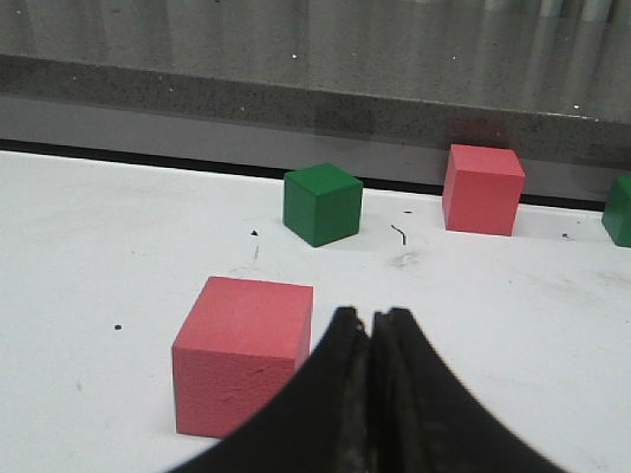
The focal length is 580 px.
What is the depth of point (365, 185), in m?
0.588
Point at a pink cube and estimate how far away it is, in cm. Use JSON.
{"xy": [485, 181], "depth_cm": 49.7}
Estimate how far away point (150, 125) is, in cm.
56.9
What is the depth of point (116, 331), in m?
0.366
